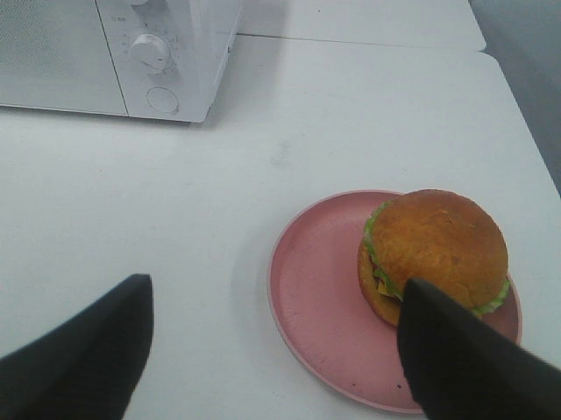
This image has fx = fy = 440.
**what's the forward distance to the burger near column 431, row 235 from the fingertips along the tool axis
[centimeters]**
17.9 centimeters

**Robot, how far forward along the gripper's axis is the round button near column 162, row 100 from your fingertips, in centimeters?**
40.5 centimeters

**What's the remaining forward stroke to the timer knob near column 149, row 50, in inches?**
14.1 inches

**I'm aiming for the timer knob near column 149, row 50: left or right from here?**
left

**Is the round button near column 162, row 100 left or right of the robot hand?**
left

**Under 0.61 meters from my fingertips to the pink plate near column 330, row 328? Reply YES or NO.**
YES

